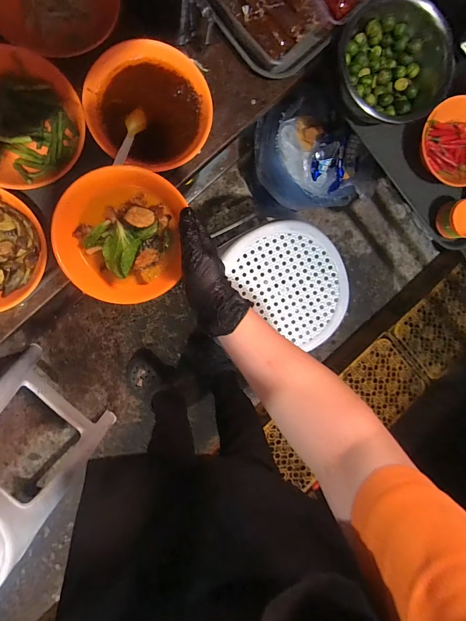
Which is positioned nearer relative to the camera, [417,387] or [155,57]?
[155,57]

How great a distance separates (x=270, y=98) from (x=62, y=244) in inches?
16.49

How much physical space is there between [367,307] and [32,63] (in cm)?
114.8

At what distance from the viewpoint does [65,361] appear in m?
1.01

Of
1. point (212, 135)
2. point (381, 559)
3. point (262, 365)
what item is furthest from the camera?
point (212, 135)

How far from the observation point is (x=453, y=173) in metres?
0.59

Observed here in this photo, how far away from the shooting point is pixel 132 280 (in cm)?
39.1

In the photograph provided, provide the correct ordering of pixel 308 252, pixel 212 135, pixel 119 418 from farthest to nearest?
pixel 119 418, pixel 308 252, pixel 212 135

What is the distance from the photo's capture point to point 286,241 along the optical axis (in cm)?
60.6

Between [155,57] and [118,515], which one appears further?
[118,515]

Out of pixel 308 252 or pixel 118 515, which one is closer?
pixel 118 515

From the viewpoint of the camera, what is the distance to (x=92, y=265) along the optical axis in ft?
1.24

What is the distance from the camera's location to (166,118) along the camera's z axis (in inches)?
17.26

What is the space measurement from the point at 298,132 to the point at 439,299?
77.3 cm

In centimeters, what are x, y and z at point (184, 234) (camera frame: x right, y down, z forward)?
(-5.5, -8.9, 35.1)

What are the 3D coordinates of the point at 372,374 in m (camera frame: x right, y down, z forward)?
(0.469, 0.206, 1.101)

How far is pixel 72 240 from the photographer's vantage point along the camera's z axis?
0.36 meters

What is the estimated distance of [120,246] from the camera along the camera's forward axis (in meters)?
0.35

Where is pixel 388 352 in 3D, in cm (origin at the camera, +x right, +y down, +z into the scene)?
(52.4, 13.4, 109.6)

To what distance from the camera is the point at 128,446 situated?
1102mm

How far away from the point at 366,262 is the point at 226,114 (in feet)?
2.70

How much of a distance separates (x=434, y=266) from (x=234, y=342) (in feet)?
3.25

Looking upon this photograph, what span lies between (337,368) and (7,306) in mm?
1049
